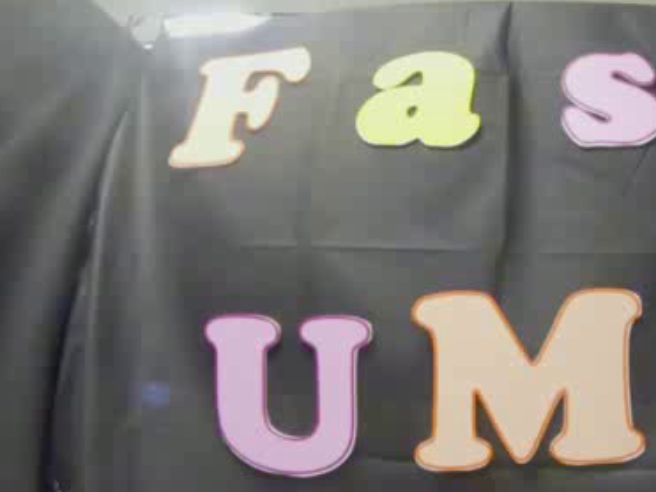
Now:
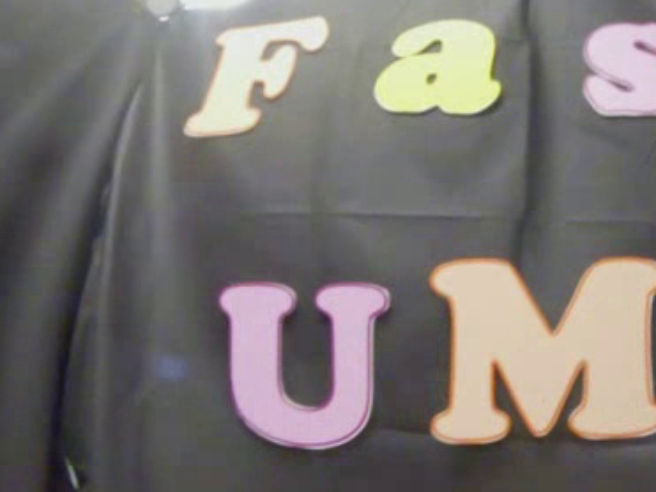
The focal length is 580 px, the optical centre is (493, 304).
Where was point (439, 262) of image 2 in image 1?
[420, 295]
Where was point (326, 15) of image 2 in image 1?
[308, 45]
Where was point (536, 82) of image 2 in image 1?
[515, 113]
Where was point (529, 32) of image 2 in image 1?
[508, 63]
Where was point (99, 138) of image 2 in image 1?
[86, 168]
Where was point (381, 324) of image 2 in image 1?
[364, 356]
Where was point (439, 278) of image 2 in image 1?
[420, 311]
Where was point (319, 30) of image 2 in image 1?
[301, 61]
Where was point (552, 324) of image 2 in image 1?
[532, 354]
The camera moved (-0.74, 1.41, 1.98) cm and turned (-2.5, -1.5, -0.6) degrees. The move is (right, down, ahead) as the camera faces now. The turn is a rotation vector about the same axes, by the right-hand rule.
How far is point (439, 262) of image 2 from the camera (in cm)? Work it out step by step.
Same point in image 1: (420, 295)
Lens distortion: small
With the camera's turn undone = (420, 295) rotated by (2.5, 1.5, 0.6) degrees = (436, 269)
Disparity in y = 269 - 262 = 7 px, too small to triangulate
Depth by eye ≈ 94.7 cm
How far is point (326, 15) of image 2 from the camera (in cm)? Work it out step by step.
Same point in image 1: (308, 45)
Lens distortion: too large to triangulate
Depth by eye ≈ 108.6 cm
